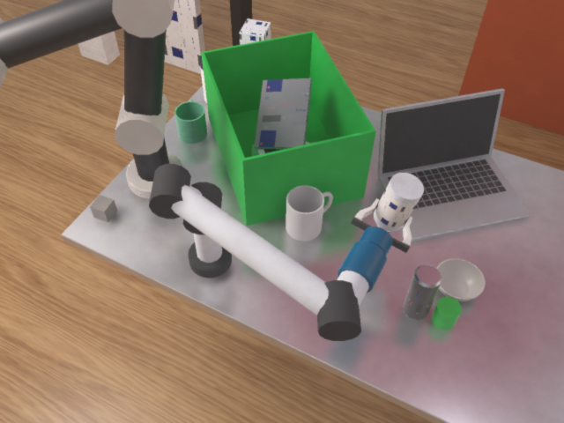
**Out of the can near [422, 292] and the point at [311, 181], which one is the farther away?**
the point at [311, 181]

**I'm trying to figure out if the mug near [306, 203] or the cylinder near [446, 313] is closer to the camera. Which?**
the cylinder

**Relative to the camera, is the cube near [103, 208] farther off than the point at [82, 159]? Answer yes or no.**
no

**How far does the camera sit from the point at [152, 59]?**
1.14 metres

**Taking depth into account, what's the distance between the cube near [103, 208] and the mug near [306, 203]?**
0.48 metres

